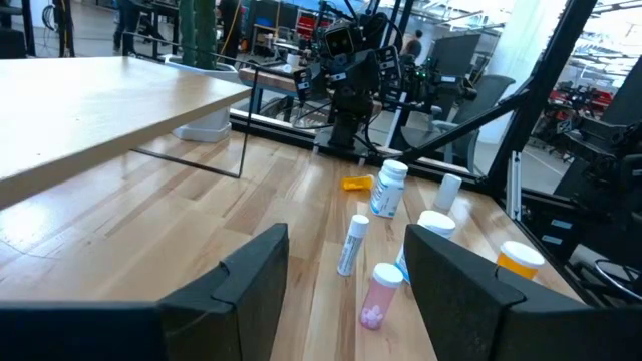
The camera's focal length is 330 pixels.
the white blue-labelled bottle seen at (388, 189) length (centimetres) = 9.2
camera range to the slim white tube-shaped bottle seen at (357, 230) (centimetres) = 34.5
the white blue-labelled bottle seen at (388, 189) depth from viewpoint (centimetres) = 51.0
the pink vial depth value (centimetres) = 28.3
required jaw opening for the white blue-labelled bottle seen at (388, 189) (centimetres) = 4.2
